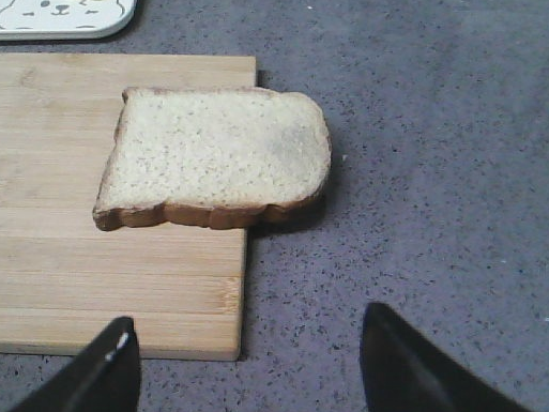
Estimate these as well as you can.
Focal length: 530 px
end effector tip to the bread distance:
21.6 cm
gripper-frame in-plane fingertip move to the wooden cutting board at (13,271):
left: 13.3 cm, down: 6.8 cm
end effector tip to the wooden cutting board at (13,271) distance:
22.4 cm
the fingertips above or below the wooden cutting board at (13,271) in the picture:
below
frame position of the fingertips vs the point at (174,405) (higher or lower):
higher
